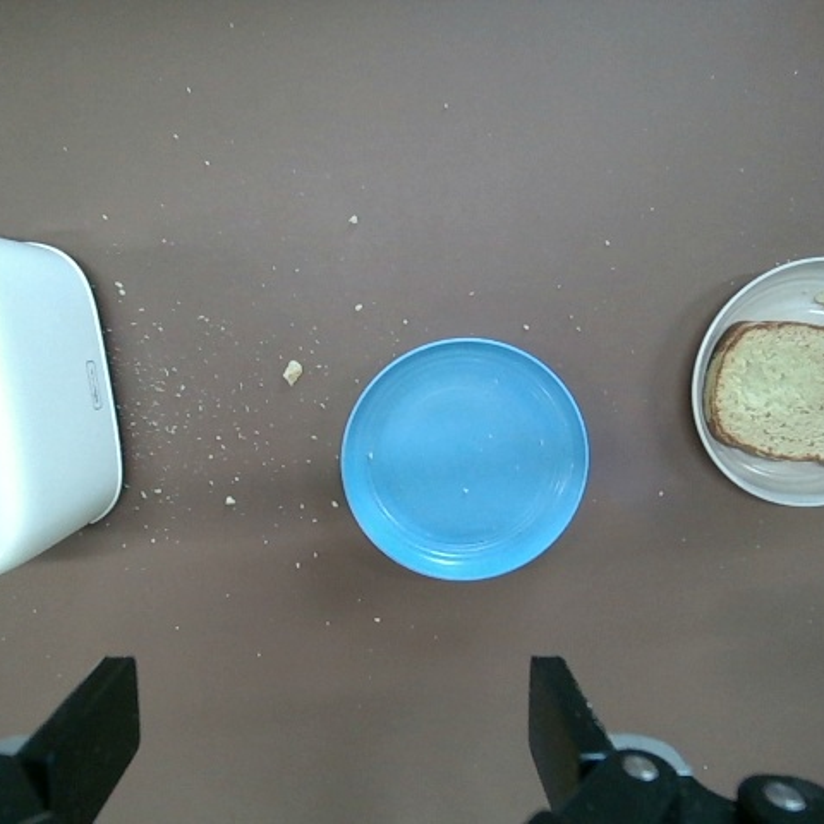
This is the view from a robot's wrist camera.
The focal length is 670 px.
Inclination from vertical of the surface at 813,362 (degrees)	87 degrees
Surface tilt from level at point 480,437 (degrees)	1 degree
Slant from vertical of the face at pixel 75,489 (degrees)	0 degrees
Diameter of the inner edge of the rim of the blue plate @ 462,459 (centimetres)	18.4 cm
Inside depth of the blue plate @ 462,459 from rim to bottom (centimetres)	1.6 cm
